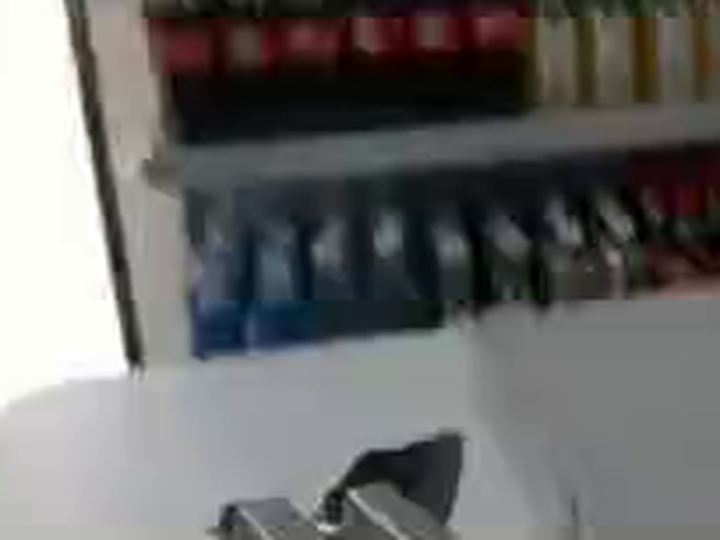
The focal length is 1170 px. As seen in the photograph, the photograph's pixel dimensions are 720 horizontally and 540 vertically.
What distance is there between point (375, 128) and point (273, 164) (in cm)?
12.1

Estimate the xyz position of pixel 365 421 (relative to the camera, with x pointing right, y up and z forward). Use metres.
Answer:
(0.005, -0.066, 0.532)

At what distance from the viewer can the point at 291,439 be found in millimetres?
530

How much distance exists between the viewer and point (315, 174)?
147.8 centimetres

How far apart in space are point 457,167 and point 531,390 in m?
0.97

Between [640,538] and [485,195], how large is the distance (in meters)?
1.08

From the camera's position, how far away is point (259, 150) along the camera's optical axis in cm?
135.7

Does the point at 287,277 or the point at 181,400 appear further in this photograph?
the point at 287,277

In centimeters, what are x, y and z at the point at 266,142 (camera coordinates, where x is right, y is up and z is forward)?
(-9.8, 14.5, 136.3)

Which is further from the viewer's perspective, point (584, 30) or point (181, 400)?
point (584, 30)

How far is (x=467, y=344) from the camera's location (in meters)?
0.59

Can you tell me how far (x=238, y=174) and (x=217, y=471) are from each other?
89.1 centimetres

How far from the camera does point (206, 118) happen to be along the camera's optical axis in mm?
1384

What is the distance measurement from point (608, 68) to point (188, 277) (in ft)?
1.86

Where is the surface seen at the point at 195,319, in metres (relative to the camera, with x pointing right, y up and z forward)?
(-0.183, -0.055, 1.466)

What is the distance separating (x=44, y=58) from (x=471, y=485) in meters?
1.68

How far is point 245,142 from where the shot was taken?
137.1 cm

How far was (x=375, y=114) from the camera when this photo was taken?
4.544ft

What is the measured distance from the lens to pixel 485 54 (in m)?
1.37

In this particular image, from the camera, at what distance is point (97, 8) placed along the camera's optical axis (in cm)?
131.2
